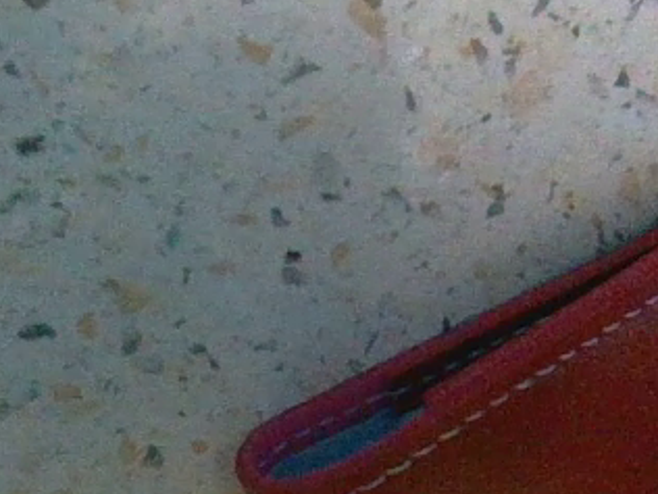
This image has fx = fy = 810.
sensor-to-surface at <619, 453> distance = 9 cm
sensor-to-surface at <138, 128> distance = 7 cm
sensor-to-surface at <359, 53> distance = 8 cm
sensor-to-surface at <7, 1> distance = 6 cm
